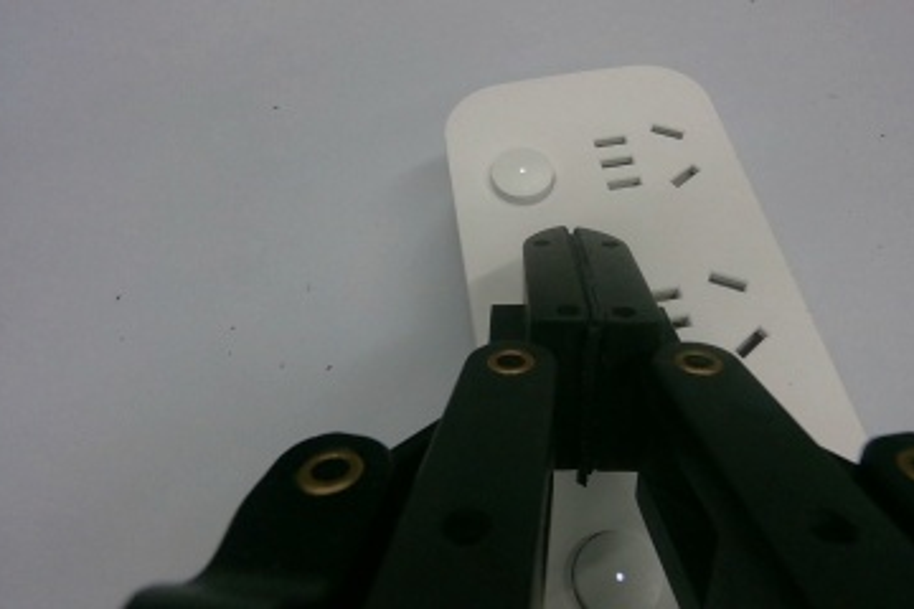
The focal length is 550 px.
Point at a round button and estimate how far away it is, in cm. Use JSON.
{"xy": [521, 171], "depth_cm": 12.5}
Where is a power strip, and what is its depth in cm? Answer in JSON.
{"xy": [592, 148], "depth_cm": 13.0}
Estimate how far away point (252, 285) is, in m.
0.151
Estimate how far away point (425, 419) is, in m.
0.133
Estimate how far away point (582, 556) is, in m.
0.088
